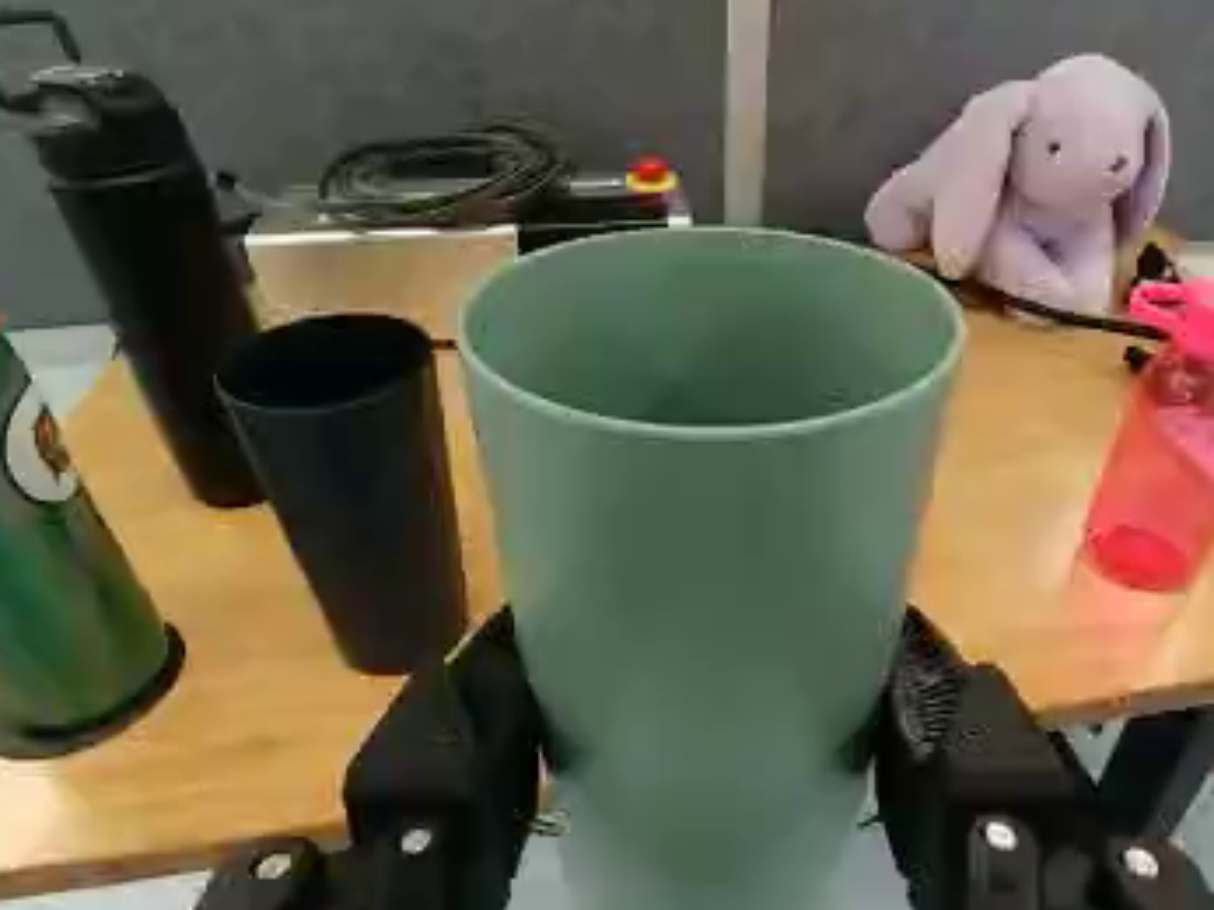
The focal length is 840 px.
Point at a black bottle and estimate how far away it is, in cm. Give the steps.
Pixel: (134, 190)
Edge pixels: (93, 270), (216, 203)
Apparent size = sqrt((216 - 93)**2 + (270 - 203)**2) = 140 px
Real size ~ 7.0 cm
Depth = focal length * real size / apparent size = 840 * 7.0 / 140 = 42.0 cm
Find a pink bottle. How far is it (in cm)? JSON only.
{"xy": [1198, 418], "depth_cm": 42.3}
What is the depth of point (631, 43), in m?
0.786
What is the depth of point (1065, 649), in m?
0.452
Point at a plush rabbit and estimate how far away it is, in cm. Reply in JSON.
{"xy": [1051, 166], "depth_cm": 67.9}
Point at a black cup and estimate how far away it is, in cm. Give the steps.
Pixel: (376, 442)
Edge pixels: (280, 525), (445, 455)
Apparent size = sqrt((445 - 280)**2 + (525 - 455)**2) = 179 px
Real size ~ 7.4 cm
Depth = focal length * real size / apparent size = 840 * 7.4 / 179 = 34.7 cm
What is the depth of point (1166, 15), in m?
0.869
